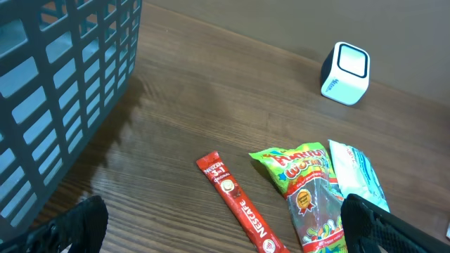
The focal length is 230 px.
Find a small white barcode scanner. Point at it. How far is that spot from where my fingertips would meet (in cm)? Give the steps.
Where the fingertips would meet: pixel (223, 207), depth ≈ 9.5 cm
Small white barcode scanner: pixel (346, 67), depth ≈ 49.6 cm
Ahead = object depth - fingertip depth = 49.6 - 9.5 = 40.1 cm
Right of the fingertips ≈ 26.5 cm
Down from the fingertips ≈ -16.5 cm
Total distance = sqrt(ahead^2 + right^2 + down^2) = sqrt(40.1^2 + 26.5^2 + (-16.5)^2) = 50.8 cm
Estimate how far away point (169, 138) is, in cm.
33.4
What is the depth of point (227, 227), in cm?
27.3
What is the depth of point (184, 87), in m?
0.416
